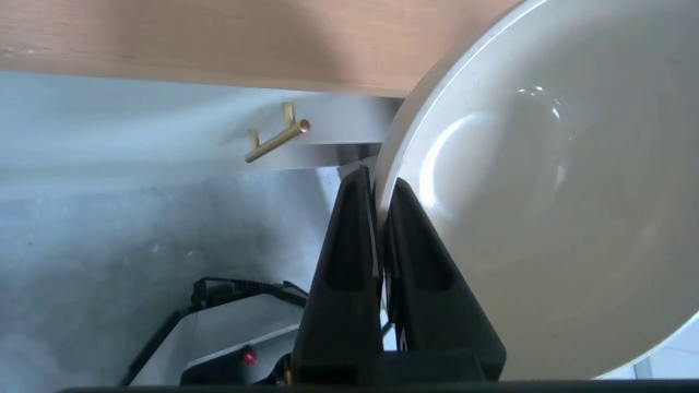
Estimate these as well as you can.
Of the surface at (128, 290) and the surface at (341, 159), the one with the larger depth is the surface at (341, 159).
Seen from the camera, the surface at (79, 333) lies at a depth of 76.2 centimetres.
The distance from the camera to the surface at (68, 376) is 74.8 centimetres.
